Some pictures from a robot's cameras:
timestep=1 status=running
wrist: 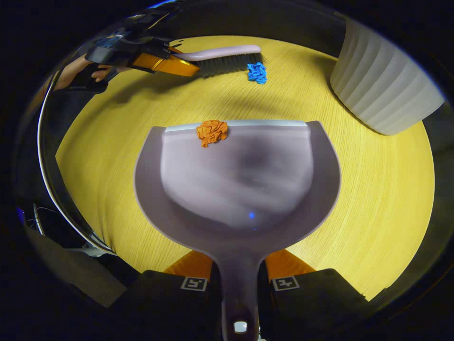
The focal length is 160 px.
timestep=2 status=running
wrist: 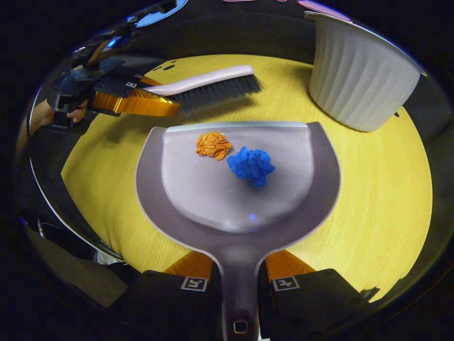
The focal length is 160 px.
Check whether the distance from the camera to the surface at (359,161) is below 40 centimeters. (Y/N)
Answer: Y
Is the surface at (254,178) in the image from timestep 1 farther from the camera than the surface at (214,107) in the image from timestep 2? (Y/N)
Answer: N
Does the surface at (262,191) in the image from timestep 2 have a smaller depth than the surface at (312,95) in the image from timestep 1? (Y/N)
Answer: Y
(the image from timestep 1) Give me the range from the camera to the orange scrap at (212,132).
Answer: 17.9 centimeters
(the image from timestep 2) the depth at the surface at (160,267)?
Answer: 15.8 centimeters
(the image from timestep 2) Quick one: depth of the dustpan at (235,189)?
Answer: 17.2 centimeters
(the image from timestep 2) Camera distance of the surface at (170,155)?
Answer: 19.4 centimeters
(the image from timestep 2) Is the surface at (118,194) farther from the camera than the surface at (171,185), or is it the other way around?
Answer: the surface at (118,194)
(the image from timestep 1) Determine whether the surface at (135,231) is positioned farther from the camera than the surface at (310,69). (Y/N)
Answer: N
